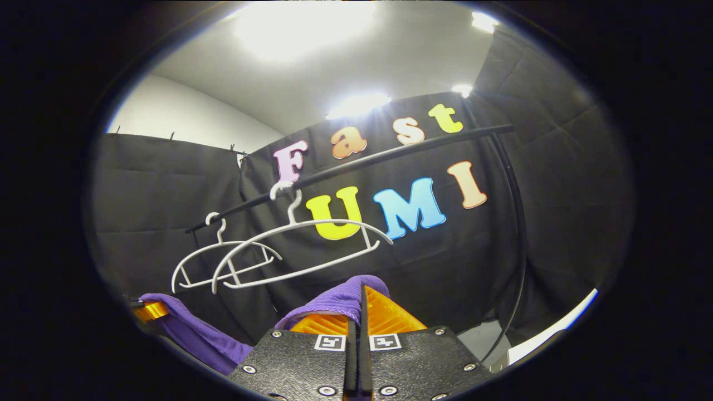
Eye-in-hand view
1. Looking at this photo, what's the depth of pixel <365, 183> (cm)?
Looks like 100.6 cm.
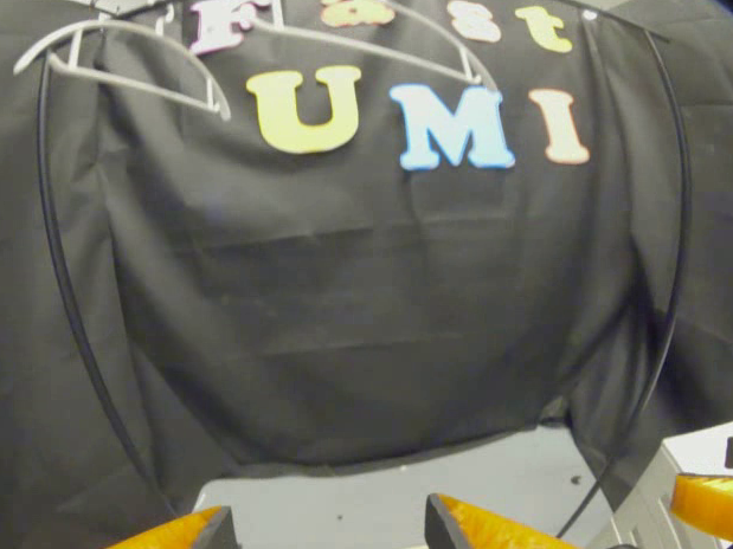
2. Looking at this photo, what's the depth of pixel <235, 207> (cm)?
Looks like 93.4 cm.
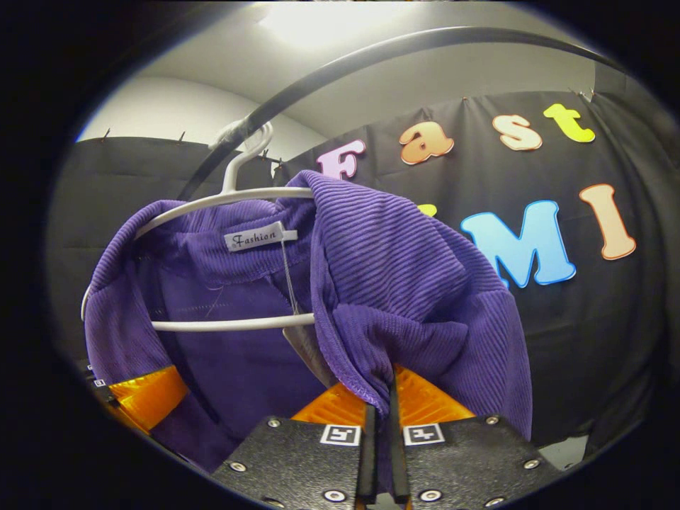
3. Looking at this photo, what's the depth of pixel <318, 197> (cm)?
Looks like 13.2 cm.
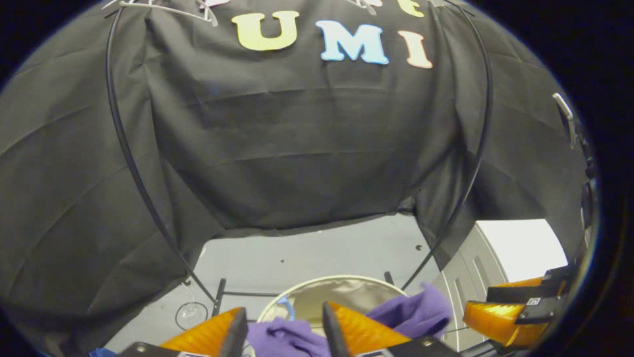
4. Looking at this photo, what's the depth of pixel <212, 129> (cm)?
Looks like 84.5 cm.
